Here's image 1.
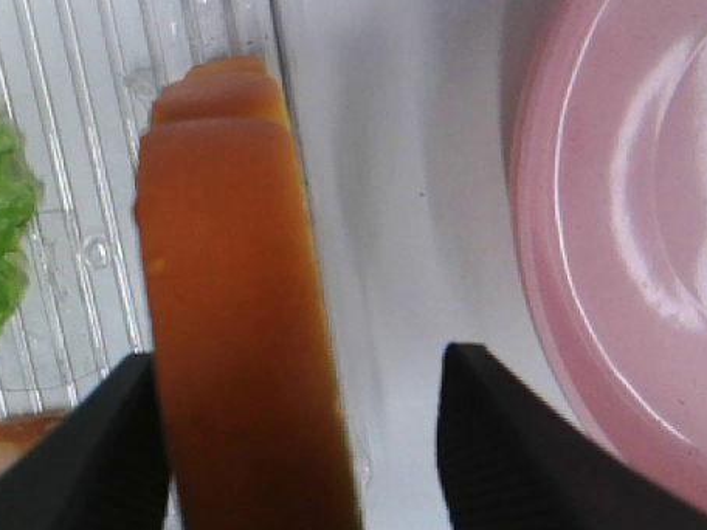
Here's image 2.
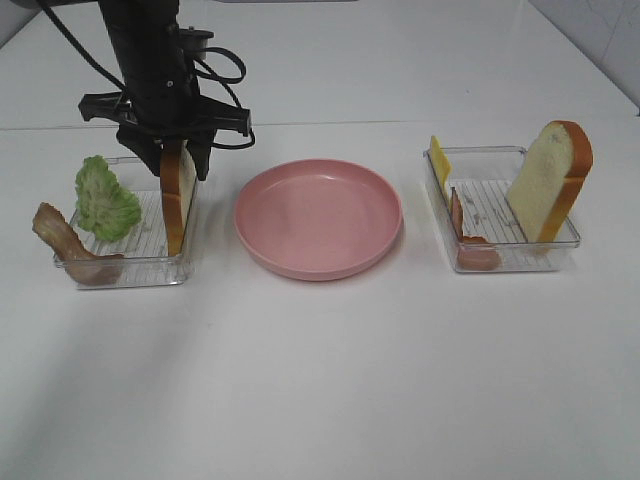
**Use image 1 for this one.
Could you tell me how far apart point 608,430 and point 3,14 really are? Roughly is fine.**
20 cm.

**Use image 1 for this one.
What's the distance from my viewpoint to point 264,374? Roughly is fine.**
8 cm.

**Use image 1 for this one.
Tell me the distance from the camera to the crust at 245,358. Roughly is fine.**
8 cm.

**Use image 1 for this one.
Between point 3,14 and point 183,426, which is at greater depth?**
Point 3,14.

